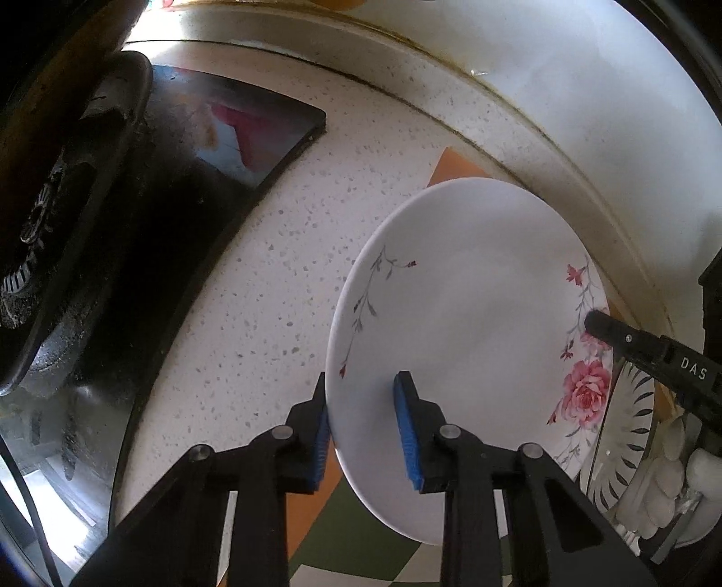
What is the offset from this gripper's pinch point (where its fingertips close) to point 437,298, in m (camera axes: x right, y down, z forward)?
(0.041, -0.040, 0.020)

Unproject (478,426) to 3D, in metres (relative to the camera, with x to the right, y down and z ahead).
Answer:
(0.071, 0.074, 0.153)

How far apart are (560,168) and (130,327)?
0.339 m

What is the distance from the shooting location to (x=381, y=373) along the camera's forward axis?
0.413ft

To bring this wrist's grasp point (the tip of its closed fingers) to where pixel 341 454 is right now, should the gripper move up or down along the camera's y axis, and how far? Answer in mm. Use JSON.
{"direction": "down", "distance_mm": 24}

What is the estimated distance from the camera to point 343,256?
0.154 meters

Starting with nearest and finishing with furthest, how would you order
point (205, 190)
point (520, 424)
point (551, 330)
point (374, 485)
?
1. point (374, 485)
2. point (205, 190)
3. point (520, 424)
4. point (551, 330)

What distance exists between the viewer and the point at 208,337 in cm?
13.1

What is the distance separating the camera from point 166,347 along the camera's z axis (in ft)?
0.401

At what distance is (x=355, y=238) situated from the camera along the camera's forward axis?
157 mm

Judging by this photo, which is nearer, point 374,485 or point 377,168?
point 374,485

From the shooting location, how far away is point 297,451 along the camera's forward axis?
71 mm

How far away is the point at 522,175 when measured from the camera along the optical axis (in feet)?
0.656

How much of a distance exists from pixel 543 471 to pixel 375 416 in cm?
7.8

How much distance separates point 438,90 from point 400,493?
0.274 m

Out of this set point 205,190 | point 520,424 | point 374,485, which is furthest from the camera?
point 520,424

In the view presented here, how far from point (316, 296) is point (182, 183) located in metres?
0.114

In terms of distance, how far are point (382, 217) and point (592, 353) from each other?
0.197 meters

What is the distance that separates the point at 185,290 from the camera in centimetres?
12.8

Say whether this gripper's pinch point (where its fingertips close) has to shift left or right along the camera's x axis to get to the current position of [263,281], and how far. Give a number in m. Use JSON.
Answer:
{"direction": "left", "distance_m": 0.054}

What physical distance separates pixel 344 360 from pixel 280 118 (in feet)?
0.552

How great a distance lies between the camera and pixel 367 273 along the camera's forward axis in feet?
0.373

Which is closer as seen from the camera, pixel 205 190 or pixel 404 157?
pixel 205 190

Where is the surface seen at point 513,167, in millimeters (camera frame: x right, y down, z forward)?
(132, -124, 198)

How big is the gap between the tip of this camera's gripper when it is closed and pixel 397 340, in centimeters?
2.5

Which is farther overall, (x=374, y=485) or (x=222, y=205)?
(x=222, y=205)

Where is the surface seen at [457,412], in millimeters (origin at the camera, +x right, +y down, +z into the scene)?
(56, 63, 152)
